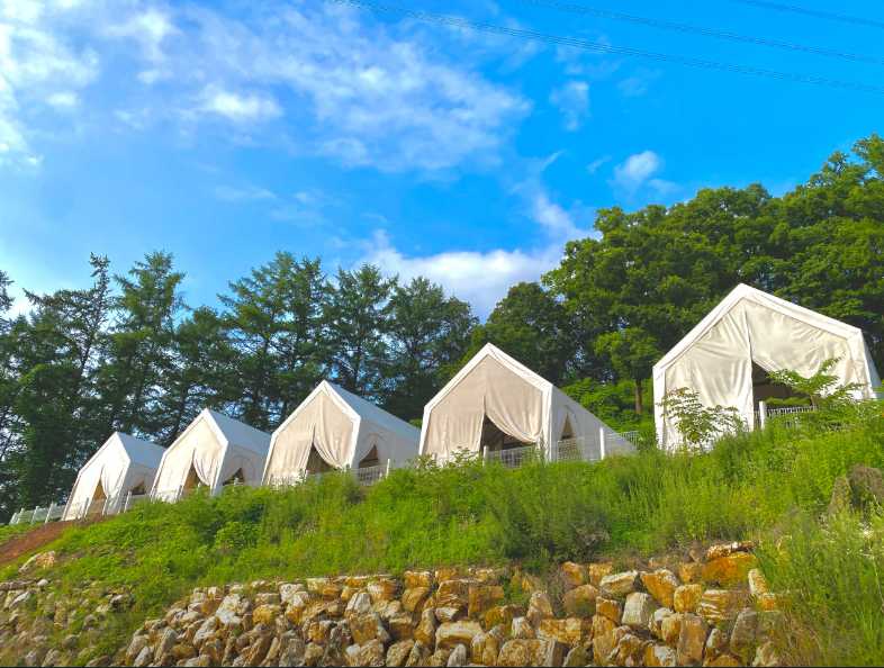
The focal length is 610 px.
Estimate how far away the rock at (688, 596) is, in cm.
587.9
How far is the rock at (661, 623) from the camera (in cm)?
574.2
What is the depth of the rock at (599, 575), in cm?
680.7
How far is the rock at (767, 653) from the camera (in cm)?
484.8
